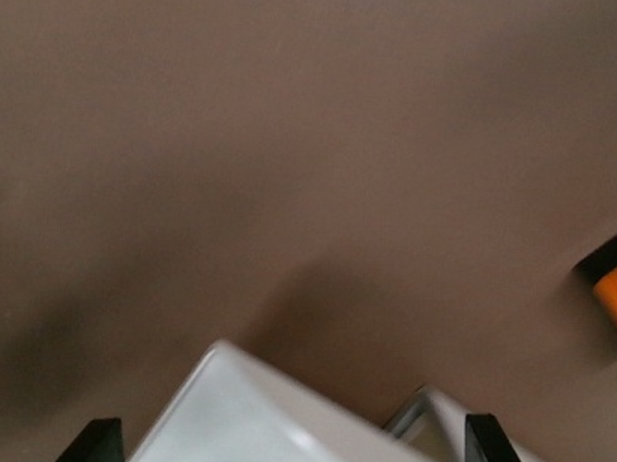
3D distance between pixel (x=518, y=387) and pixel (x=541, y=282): 9 cm.
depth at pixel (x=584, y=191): 39 cm.
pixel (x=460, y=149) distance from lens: 38 cm.
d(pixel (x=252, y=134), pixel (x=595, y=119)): 23 cm.
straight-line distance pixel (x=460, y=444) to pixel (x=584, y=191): 19 cm.
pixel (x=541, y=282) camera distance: 41 cm.
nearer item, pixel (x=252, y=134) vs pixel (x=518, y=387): Pixel (x=252, y=134).
